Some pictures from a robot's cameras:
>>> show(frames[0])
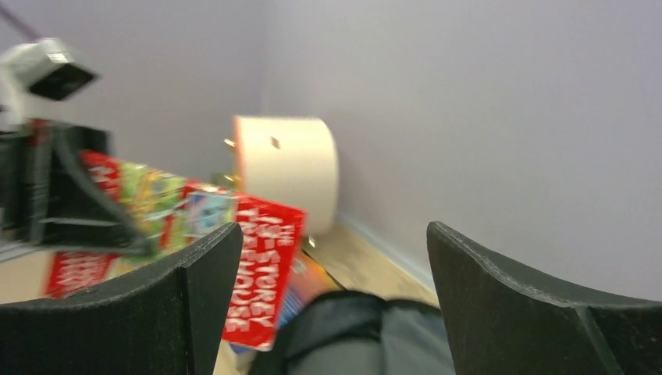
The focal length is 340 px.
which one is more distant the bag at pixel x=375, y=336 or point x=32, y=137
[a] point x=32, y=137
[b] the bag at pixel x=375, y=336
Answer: b
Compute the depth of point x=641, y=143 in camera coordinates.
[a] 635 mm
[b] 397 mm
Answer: b
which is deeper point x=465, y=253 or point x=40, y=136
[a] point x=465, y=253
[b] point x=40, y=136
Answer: b
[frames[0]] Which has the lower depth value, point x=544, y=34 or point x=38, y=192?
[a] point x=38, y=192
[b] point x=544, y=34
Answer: a
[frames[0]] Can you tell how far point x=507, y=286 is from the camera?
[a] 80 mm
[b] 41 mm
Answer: a
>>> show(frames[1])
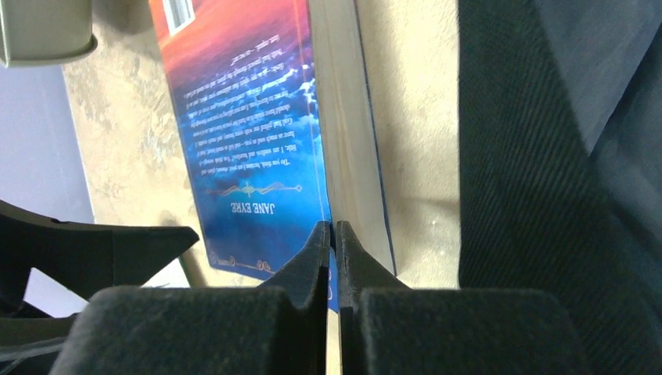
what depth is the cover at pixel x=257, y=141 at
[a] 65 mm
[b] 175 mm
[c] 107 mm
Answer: b
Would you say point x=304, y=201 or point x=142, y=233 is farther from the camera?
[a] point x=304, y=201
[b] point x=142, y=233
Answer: b
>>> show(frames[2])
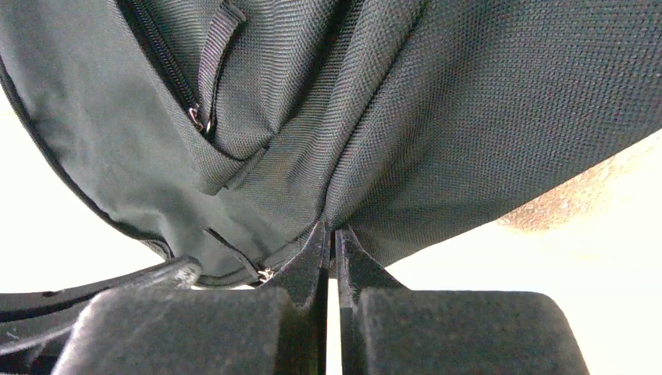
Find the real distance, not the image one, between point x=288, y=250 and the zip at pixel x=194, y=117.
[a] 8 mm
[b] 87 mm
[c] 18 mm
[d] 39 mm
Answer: b
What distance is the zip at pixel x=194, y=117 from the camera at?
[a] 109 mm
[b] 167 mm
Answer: b
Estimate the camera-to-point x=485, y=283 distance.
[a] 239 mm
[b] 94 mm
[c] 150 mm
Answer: c
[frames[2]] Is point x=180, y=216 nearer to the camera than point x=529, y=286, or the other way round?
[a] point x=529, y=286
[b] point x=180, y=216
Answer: a
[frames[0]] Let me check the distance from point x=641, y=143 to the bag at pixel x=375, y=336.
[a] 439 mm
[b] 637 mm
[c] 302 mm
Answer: a
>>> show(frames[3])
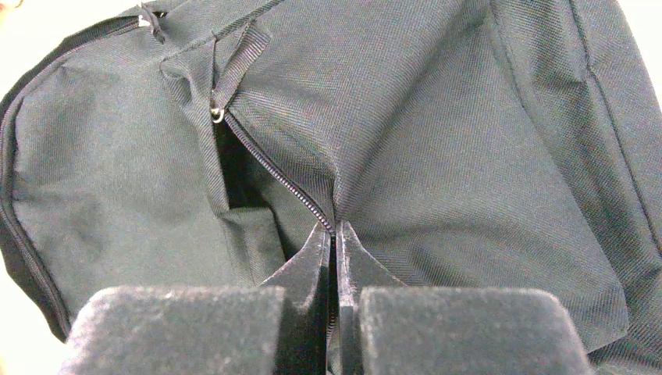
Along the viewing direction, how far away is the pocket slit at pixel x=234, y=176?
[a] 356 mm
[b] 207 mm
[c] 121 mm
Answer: b
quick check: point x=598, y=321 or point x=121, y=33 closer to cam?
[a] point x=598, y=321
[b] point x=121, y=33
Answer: a
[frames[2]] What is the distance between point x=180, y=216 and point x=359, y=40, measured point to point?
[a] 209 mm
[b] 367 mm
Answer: a
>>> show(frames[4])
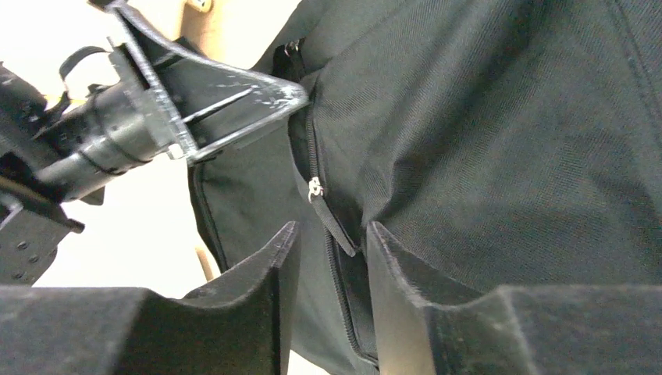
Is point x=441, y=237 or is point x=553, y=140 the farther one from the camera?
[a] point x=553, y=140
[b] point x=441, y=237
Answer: b
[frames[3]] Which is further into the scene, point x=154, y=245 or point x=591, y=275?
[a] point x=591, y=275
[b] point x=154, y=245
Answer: b
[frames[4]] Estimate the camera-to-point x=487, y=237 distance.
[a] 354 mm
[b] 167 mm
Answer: b
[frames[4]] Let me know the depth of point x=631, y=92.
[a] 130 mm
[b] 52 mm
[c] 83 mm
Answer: a
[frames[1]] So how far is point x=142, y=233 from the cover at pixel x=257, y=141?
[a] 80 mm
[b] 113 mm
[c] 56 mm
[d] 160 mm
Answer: b
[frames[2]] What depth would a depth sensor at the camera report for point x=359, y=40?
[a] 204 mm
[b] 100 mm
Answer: b
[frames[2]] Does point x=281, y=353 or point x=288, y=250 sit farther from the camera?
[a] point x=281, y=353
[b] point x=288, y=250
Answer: b
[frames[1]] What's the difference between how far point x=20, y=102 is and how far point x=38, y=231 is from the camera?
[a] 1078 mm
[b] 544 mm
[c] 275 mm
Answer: c
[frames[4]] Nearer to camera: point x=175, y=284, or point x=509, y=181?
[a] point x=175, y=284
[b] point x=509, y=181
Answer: b
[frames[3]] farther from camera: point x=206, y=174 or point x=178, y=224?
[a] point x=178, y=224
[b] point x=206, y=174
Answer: a
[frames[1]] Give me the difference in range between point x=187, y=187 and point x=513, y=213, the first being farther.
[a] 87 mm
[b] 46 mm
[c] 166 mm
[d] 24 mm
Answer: c
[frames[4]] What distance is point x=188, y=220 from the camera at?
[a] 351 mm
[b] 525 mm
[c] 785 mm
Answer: b
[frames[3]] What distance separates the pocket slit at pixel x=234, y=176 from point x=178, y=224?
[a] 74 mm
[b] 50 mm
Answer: a
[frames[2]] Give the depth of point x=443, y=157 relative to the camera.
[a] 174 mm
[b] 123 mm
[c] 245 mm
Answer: b
